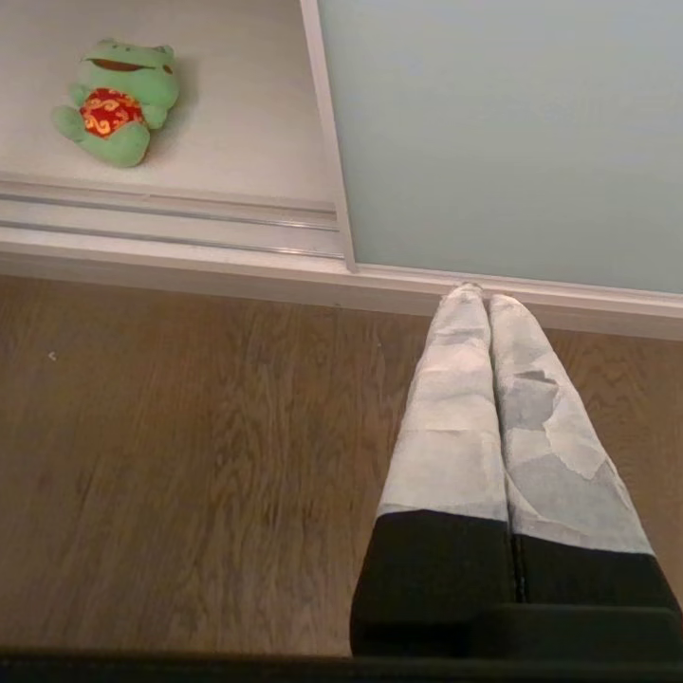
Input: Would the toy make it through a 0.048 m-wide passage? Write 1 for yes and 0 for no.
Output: 0
